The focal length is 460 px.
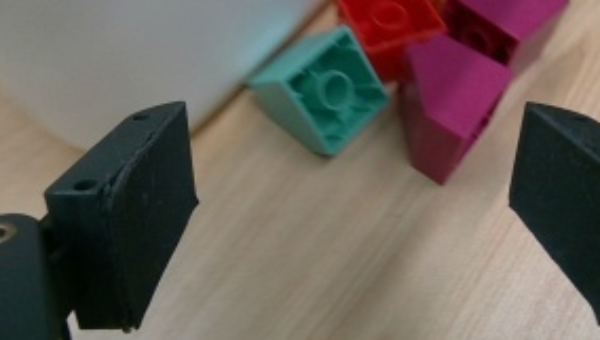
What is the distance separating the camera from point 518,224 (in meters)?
0.147

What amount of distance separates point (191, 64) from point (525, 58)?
116 mm

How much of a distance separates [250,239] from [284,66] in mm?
59

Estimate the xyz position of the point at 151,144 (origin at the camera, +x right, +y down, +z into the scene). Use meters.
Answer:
(-0.027, -0.005, 0.087)

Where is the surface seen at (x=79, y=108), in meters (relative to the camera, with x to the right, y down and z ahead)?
(-0.061, -0.017, 0.130)

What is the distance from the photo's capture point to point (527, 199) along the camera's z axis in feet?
0.326

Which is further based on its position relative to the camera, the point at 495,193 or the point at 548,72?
the point at 548,72

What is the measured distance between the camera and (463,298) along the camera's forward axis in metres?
0.139

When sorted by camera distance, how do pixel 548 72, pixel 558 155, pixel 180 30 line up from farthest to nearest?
pixel 548 72
pixel 180 30
pixel 558 155

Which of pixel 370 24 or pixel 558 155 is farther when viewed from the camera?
pixel 370 24

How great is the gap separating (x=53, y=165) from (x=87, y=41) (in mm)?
79

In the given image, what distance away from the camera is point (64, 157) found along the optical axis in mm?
173

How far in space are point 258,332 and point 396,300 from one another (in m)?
0.042

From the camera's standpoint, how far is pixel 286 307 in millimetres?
142

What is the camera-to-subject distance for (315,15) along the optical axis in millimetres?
196

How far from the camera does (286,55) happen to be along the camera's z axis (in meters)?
0.167

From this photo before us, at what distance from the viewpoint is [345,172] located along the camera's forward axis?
162 mm

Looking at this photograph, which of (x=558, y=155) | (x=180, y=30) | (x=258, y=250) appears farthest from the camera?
(x=258, y=250)

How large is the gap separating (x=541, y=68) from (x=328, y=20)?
3.53 inches

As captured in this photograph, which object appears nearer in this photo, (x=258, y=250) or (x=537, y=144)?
(x=537, y=144)

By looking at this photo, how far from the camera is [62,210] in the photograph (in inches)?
2.86

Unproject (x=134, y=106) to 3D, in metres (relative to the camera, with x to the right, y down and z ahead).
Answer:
(-0.048, -0.019, 0.137)

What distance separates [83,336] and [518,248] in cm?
13.7
